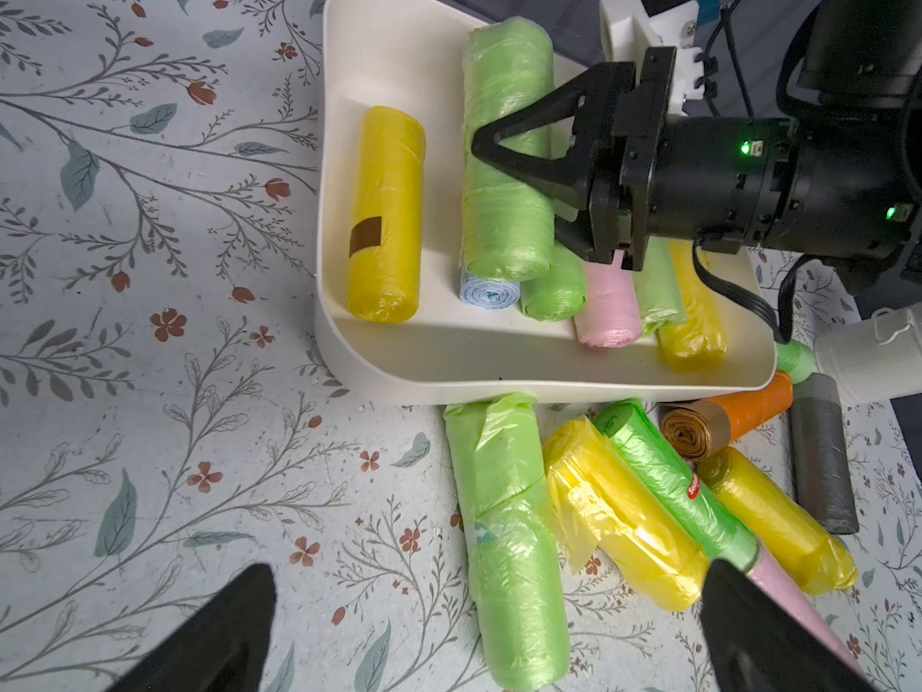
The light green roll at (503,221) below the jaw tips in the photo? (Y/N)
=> N
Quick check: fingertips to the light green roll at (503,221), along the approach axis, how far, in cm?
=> about 17.4 centimetres
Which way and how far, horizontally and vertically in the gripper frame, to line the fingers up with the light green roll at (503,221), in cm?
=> right: 1.1 centimetres, up: 3.6 centimetres
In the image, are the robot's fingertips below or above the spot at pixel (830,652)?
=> above
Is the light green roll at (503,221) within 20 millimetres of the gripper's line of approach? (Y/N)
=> N
